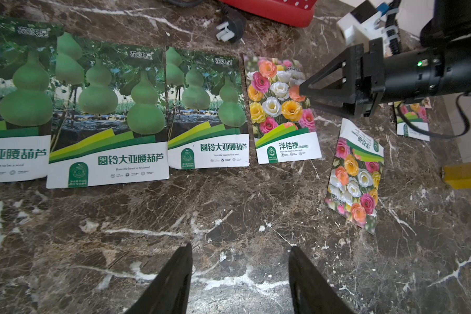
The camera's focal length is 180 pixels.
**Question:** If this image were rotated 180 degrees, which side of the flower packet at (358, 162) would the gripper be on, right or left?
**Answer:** Right

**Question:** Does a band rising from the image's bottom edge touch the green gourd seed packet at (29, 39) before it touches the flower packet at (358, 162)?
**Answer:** No

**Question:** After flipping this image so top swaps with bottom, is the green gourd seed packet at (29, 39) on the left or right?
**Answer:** Left

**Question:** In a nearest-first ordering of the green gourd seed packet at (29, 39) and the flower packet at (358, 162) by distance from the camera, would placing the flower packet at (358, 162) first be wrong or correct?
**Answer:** Wrong

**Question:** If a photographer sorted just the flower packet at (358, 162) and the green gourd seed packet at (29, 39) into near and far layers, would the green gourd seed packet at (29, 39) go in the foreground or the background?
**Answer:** The foreground

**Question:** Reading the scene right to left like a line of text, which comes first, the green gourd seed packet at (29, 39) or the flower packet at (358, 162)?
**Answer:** The flower packet

